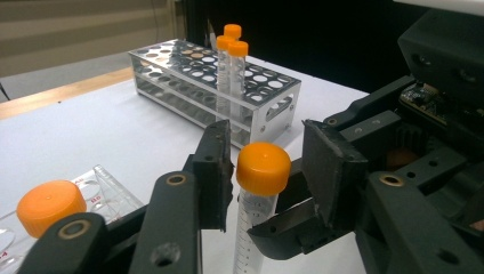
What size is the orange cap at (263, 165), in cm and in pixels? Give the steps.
Real size ≈ 2.2 cm
Edge pixels: (258, 195), (267, 143)
Size in the image = √((267 − 258)² + (195 − 143)²) = 53 px
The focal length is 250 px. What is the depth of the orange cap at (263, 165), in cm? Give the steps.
Distance from the camera = focal length × real size ÷ size in the image = 250 × 2.2 ÷ 53 = 10.4 cm
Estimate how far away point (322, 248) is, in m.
0.214
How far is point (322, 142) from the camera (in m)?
0.083
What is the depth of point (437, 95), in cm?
12.5
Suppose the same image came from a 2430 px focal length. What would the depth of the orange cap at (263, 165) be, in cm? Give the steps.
Distance from the camera = focal length × real size ÷ size in the image = 2430 × 2.2 ÷ 53 = 100.9 cm
